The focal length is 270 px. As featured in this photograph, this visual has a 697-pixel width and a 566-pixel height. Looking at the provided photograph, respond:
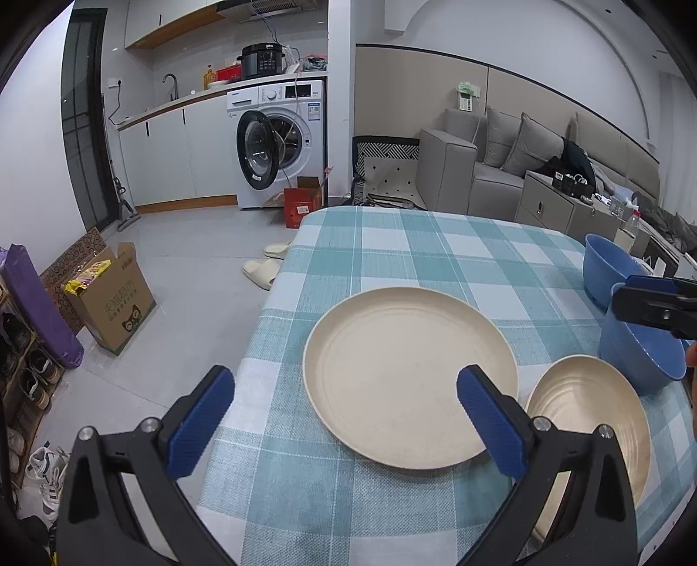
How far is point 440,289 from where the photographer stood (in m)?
0.34

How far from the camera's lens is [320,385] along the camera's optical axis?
212 mm

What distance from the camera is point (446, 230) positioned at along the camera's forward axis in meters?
0.47

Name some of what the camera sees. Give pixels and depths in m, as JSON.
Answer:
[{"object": "checked tablecloth", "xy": [418, 261], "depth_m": 0.384}]

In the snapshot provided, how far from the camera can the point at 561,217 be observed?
78.6 centimetres

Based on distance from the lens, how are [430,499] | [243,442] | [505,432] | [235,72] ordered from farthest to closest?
1. [235,72]
2. [243,442]
3. [430,499]
4. [505,432]

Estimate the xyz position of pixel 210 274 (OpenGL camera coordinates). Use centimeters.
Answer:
(-63.0, 7.2, -113.1)

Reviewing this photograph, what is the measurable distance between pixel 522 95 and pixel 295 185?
1999 millimetres

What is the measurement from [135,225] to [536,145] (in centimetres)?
303.6

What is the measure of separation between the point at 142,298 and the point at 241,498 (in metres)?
1.03

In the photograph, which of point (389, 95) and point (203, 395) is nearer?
point (203, 395)

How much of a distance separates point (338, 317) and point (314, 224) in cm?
26.3

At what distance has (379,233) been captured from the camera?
454 mm

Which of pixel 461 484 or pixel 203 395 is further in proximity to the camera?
pixel 461 484

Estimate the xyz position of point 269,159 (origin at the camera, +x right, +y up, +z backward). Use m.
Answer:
(-0.399, 0.680, -1.236)

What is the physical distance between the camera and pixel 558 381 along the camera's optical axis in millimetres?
195

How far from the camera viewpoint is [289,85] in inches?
46.09

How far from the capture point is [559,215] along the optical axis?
0.80m
